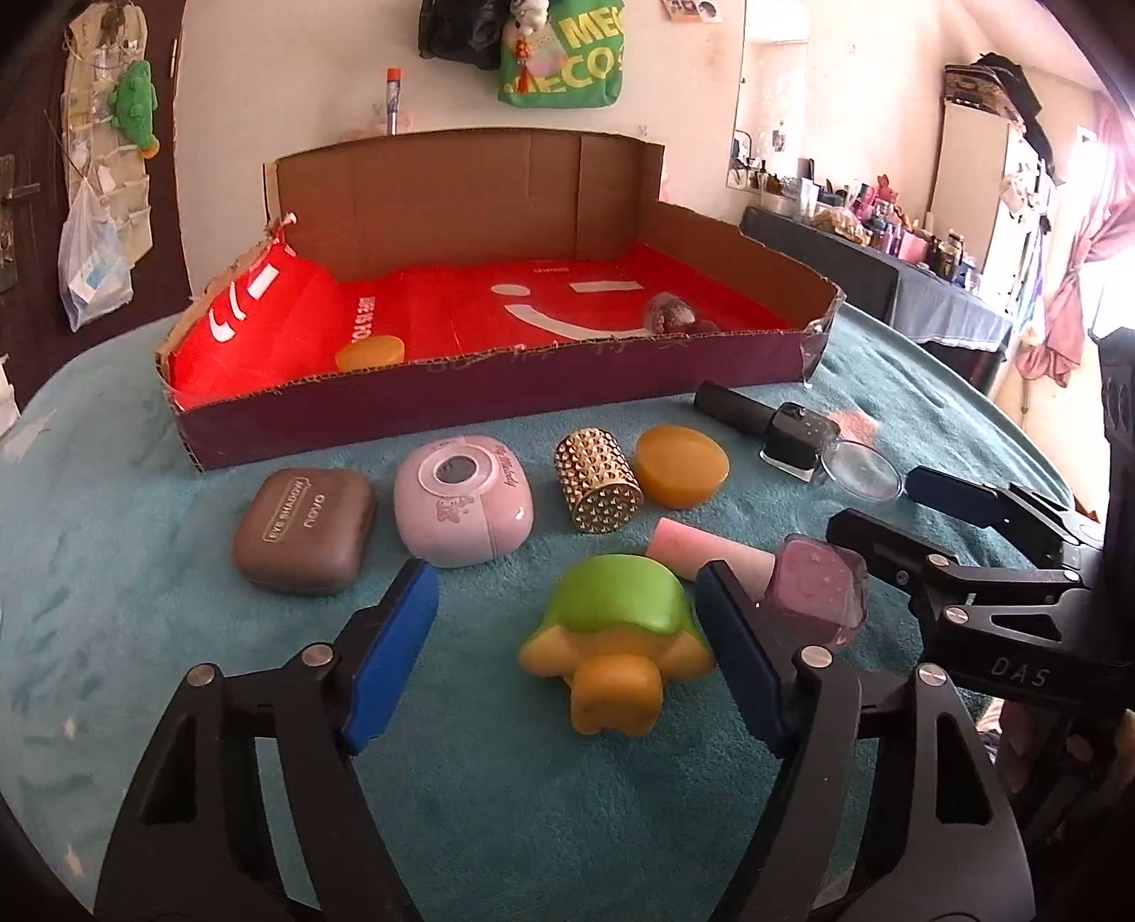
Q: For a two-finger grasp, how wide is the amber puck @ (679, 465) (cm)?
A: 3.5 cm
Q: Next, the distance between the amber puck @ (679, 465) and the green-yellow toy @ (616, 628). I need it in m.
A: 0.084 m
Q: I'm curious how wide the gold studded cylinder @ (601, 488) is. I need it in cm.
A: 2.4 cm
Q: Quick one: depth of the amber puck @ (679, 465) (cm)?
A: 16.1 cm
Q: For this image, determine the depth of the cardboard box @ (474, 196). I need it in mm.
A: 346 mm
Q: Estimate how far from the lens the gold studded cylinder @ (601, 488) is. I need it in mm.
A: 141 mm
